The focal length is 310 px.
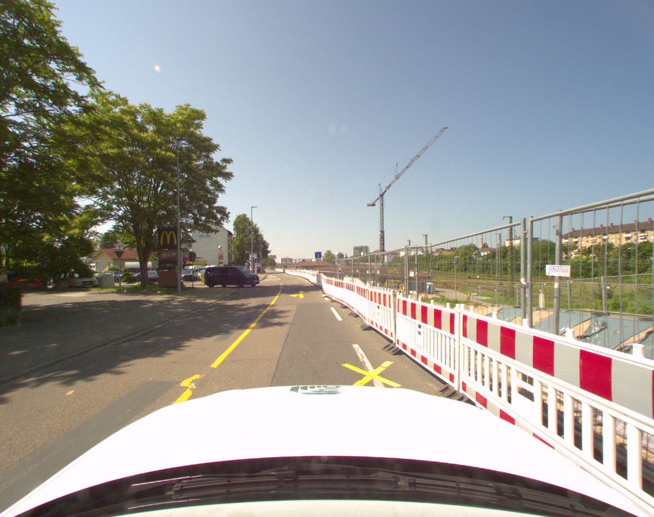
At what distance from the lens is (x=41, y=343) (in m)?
6.46

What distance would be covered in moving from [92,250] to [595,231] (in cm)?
3364

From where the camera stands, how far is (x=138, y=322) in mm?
9344

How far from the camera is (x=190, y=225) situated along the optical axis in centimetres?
2348

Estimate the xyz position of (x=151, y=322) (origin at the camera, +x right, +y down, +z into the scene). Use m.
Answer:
(-5.61, 2.00, 9.44)

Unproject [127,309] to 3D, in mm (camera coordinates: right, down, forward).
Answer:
(-8299, 2067, 12264)

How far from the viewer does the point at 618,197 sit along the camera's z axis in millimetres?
2249

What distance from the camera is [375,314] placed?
7.24 meters

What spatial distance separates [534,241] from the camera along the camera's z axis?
10.1ft

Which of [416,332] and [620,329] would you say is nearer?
[416,332]

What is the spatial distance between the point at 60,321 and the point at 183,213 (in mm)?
15187

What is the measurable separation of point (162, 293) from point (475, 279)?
63.6 ft

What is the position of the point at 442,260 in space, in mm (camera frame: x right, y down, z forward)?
(1738, 35, 4808)

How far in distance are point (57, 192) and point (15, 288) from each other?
3558 mm

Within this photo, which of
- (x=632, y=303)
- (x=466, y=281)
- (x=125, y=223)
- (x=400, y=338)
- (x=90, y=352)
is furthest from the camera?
(x=632, y=303)

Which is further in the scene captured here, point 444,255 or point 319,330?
point 319,330

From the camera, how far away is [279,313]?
1086 centimetres

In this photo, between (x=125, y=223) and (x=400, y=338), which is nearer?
(x=400, y=338)

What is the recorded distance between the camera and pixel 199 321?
383 inches

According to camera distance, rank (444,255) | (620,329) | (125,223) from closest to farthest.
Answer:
(444,255) → (620,329) → (125,223)

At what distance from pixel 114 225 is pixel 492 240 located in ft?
72.9

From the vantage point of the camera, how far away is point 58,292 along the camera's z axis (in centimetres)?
2056

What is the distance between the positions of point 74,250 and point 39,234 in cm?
1923
